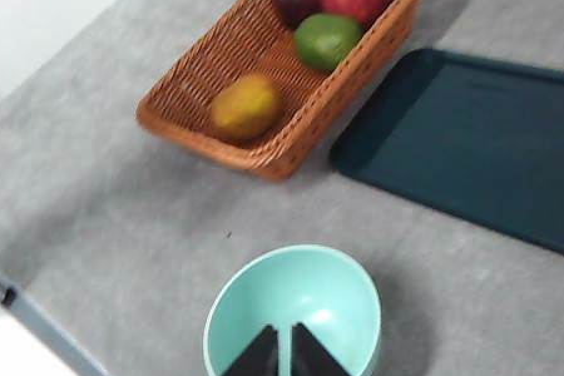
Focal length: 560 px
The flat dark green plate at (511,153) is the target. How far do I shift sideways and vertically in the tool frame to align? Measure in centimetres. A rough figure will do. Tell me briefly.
Shift 18 cm right and 5 cm down.
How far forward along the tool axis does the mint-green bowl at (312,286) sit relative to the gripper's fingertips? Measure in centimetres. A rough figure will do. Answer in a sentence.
The remaining forward travel before the fingers are even with the mint-green bowl at (312,286) is 26 cm.
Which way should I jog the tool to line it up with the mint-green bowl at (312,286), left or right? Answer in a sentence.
With respect to the fingers, the mint-green bowl at (312,286) is located on the right.
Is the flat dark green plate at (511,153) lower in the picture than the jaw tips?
No.
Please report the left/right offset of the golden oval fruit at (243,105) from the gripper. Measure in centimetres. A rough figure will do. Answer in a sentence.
Compared with the fingertips, the golden oval fruit at (243,105) sits off to the side by 4 cm left.
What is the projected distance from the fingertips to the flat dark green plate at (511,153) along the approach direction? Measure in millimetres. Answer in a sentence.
Projected onto the approach axis, the distance from the fingertips to the flat dark green plate at (511,153) comes to 328 mm.
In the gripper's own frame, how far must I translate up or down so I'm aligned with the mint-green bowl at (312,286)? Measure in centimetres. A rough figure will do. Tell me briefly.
Go 13 cm down.
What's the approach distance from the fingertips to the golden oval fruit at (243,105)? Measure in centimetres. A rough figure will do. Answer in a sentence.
To be level with the golden oval fruit at (243,105), the gripper must still advance 42 cm.
